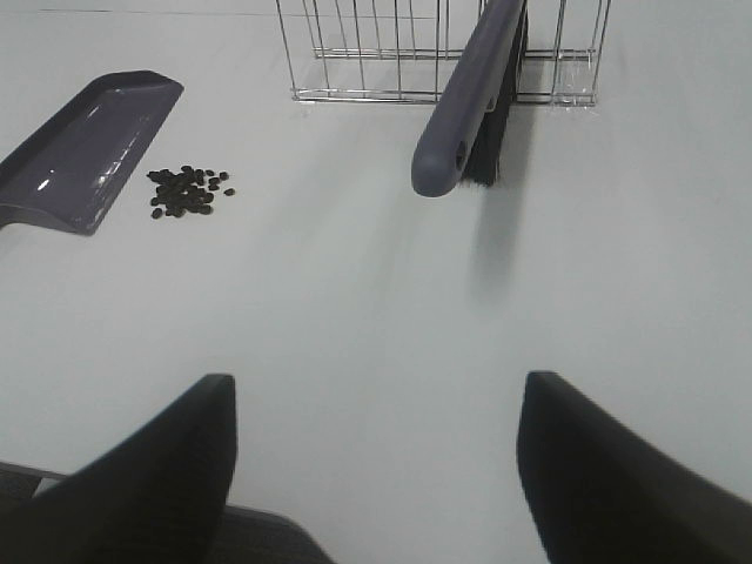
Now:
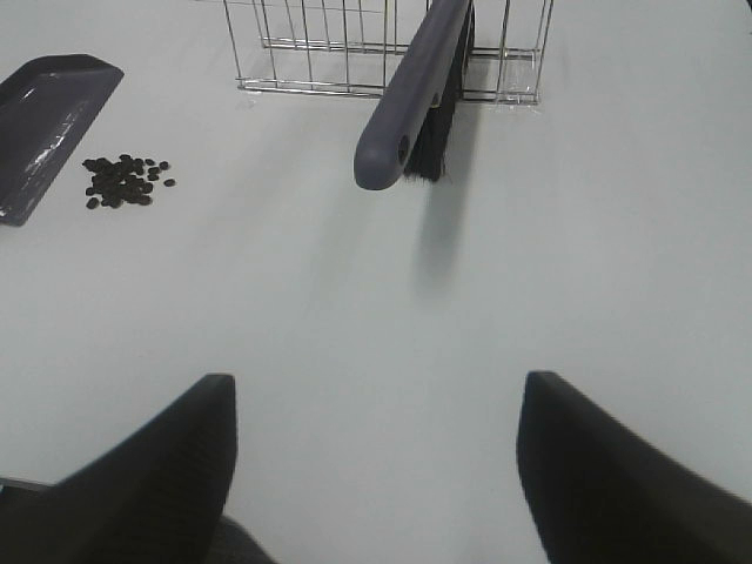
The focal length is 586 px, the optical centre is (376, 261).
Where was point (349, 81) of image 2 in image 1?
[401, 88]
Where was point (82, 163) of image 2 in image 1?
[147, 175]
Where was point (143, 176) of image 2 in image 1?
[204, 187]
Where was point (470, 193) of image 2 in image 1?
[526, 197]
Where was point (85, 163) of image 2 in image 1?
[149, 175]
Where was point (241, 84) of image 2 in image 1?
[295, 94]
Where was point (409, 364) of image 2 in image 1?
[467, 371]
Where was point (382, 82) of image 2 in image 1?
[434, 88]
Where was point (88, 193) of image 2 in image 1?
[153, 203]
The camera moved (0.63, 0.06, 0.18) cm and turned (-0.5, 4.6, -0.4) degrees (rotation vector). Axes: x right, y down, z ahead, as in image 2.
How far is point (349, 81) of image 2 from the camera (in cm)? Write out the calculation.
Same point in image 1: (401, 88)
Lens distortion: small
Corrected for the turn = (401, 88) rotated by (0.5, -4.6, 0.4) degrees = (355, 82)
Disparity in x = 355 - 349 = 6 px, too small to triangulate
Depth by eye ≈ 60.1 cm
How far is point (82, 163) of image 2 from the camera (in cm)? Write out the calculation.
Same point in image 1: (147, 175)
Lens distortion: small
Corrected for the turn = (147, 175) rotated by (0.5, -4.6, 0.4) degrees = (91, 165)
Disparity in x = 91 - 82 = 9 px, too small to triangulate
Depth by eye ≈ 52.3 cm
